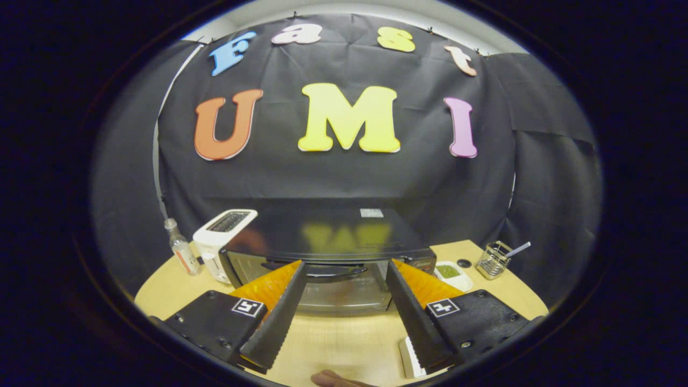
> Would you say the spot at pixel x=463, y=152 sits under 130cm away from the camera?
yep
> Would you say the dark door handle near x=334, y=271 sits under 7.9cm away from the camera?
nope
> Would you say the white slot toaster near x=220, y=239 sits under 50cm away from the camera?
yep
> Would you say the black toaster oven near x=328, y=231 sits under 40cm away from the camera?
yep
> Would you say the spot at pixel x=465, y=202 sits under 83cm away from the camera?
yep
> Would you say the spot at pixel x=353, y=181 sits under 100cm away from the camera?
yep
